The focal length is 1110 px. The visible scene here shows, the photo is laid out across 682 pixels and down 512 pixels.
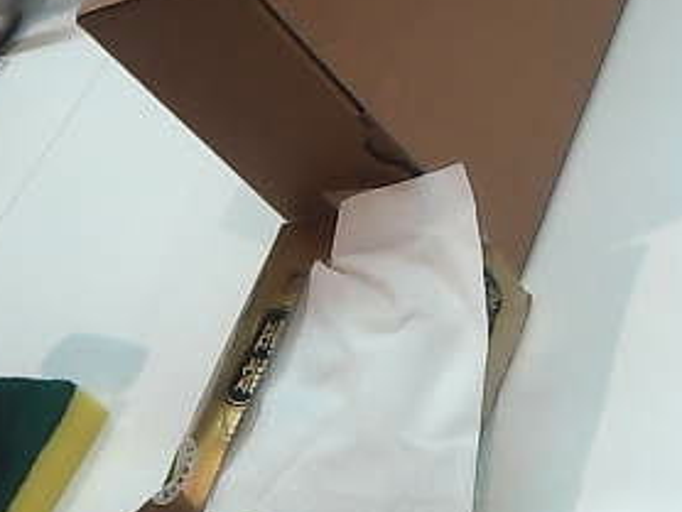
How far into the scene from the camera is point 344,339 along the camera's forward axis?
0.382 metres

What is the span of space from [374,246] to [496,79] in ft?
0.278

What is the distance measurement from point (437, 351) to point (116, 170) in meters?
0.392

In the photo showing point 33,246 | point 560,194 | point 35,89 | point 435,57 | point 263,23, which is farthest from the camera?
point 35,89

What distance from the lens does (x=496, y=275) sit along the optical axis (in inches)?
15.95

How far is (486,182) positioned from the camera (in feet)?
1.370

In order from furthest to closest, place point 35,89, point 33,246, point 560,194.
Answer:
point 35,89 > point 33,246 > point 560,194

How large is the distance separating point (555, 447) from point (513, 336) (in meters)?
0.050

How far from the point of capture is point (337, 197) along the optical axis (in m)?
0.426

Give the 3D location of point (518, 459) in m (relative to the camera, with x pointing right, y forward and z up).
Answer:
(0.062, 0.385, -0.070)

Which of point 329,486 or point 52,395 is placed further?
point 52,395

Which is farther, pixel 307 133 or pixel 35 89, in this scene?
pixel 35 89

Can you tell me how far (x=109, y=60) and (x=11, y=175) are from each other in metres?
0.110

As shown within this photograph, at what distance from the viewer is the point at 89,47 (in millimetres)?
864

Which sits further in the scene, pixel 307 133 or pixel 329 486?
pixel 307 133

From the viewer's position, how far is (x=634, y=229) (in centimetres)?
41.6

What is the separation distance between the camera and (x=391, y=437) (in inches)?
13.96

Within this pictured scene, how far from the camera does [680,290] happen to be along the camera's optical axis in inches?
15.23

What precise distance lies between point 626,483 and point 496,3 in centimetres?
18.7

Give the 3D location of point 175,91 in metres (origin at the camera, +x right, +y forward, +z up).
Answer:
(-0.061, 0.412, 0.060)

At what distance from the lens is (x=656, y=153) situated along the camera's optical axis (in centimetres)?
43.4

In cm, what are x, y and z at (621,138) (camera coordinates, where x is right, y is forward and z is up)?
(11.5, 45.0, 4.8)

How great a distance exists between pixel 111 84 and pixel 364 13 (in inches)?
17.99
